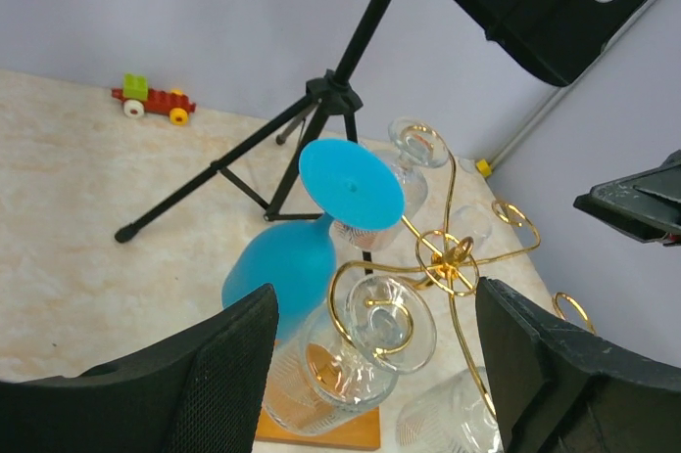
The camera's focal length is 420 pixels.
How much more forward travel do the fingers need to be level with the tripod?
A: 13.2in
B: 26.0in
A
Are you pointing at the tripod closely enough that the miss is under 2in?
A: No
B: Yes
A
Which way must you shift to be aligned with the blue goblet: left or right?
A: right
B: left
B
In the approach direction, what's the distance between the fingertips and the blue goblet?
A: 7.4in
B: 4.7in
B
